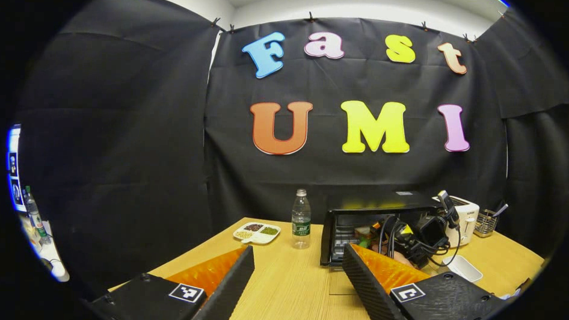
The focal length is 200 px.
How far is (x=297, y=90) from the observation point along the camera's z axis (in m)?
0.919

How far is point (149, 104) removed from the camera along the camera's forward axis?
0.619 m

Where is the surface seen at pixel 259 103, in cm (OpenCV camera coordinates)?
(-13.2, -33.1, 94.7)

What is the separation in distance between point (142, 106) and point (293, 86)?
72.5cm

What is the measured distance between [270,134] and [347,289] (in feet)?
2.582

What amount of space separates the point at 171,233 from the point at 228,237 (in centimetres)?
34.5

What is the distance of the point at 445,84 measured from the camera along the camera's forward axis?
70.9 cm

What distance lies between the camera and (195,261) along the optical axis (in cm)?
42.4

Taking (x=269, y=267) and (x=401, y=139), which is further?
(x=401, y=139)

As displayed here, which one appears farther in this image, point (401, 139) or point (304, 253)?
point (401, 139)

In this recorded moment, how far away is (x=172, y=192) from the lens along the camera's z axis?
736mm

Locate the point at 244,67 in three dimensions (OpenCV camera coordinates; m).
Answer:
(-0.238, -0.599, 0.964)

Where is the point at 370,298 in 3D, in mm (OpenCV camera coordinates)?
(44, 85, 70)

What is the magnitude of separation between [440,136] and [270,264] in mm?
970

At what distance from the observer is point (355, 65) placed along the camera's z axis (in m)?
0.865

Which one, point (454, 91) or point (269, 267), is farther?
point (454, 91)

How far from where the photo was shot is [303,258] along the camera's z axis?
48.0 cm

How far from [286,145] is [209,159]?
39.6cm

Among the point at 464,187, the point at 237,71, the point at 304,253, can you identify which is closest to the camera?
the point at 304,253

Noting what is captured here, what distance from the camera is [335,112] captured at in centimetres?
88.0

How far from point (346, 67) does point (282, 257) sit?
101.3 cm

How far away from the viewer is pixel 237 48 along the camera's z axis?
96.2 centimetres

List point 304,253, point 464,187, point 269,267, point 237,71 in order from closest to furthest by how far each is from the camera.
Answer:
1. point 269,267
2. point 304,253
3. point 464,187
4. point 237,71
